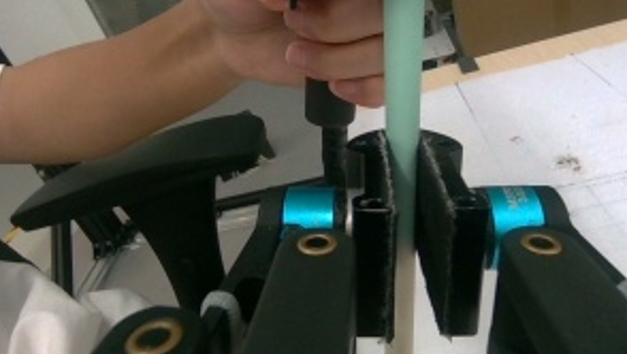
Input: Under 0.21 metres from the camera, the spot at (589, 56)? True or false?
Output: False
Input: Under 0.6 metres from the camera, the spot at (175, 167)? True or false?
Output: True
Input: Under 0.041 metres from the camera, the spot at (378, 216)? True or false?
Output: False
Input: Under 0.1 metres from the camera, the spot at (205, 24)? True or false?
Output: False
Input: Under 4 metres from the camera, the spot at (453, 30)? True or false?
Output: True
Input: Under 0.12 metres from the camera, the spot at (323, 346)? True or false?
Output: True
